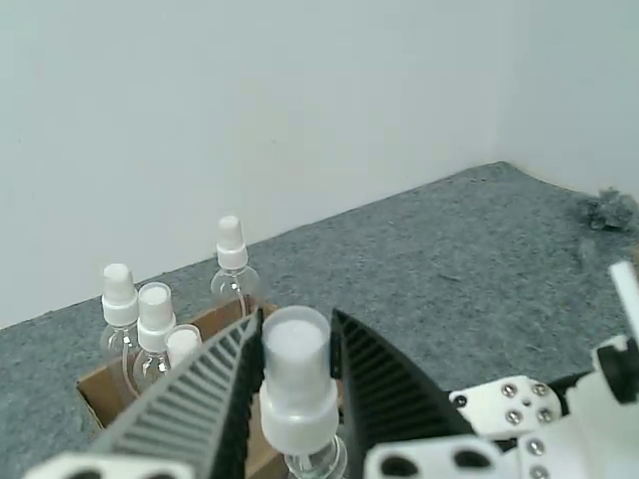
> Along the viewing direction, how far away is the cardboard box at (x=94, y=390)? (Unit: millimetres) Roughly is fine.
366 mm.
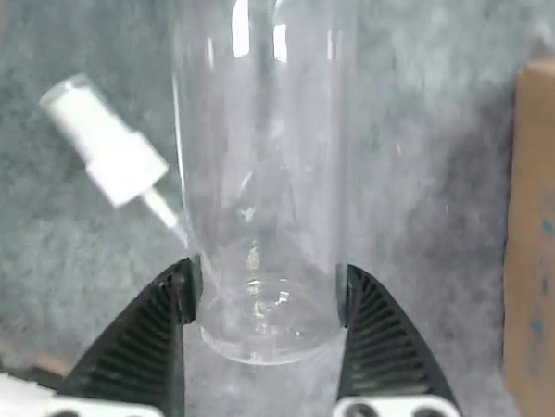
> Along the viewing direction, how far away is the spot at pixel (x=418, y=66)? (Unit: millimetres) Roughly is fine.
143 mm.
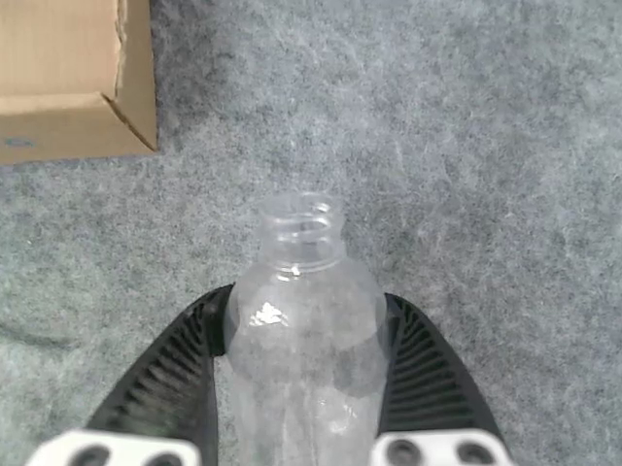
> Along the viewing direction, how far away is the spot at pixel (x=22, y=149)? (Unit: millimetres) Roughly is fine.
161 mm.
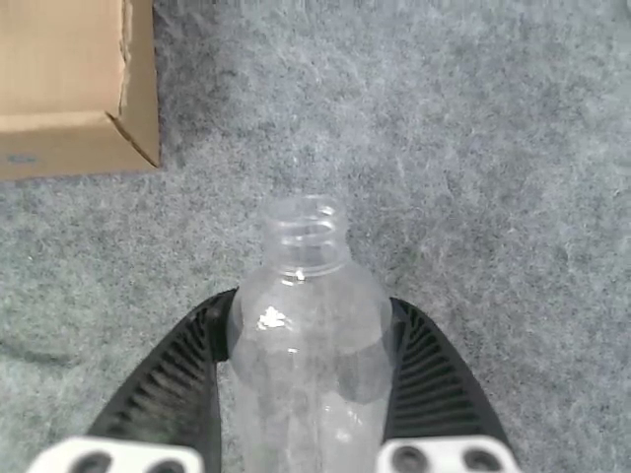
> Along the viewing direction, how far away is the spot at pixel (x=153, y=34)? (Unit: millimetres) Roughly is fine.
195 mm.
